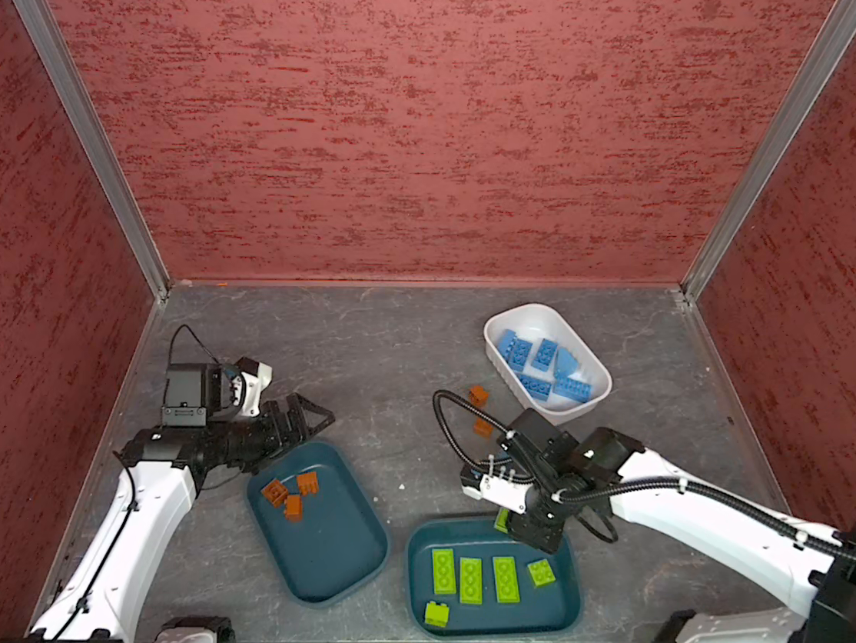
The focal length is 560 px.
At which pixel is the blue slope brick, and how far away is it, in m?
(565, 363), 1.098 m
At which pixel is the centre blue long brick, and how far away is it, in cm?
(542, 358), 109.8 cm
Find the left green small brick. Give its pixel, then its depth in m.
(435, 614), 0.783 m
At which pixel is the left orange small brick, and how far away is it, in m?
(277, 494), 0.904 m
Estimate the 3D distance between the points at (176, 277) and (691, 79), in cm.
110.5
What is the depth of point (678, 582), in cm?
84.7
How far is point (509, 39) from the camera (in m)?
0.871
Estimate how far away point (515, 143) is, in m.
1.007
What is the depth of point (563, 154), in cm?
102.9
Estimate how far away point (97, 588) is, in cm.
44.0
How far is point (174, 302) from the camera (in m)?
1.227
